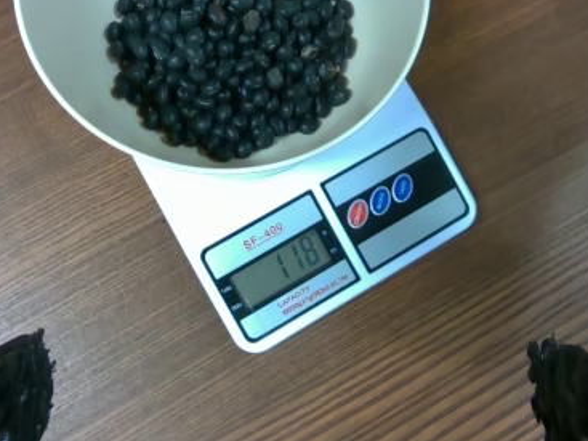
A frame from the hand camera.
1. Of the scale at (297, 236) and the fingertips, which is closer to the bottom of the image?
The fingertips are nearer the bottom of the image than the scale at (297, 236).
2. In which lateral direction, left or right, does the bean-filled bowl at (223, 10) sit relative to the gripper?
Left, judging by the image.
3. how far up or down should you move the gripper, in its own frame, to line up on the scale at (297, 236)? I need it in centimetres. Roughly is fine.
The up/down offset of the scale at (297, 236) from the tool axis, in the tool frame, is 8 cm down.
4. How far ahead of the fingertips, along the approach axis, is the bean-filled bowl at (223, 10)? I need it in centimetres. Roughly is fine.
Estimated 20 cm.
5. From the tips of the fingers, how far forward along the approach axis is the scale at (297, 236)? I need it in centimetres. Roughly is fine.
About 17 cm, forward only.
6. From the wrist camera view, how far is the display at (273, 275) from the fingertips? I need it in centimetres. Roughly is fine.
18 cm, roughly.
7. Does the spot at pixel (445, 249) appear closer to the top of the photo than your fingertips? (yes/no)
Yes.
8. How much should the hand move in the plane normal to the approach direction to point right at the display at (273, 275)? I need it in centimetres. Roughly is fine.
The gripper should go 2 cm to the left and 9 cm down.
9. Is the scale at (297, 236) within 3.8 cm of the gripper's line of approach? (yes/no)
No.
